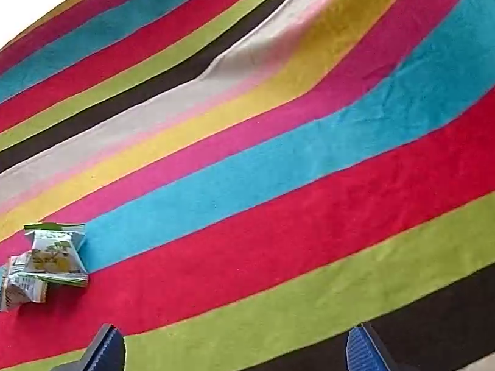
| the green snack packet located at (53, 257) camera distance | 11.2 inches |
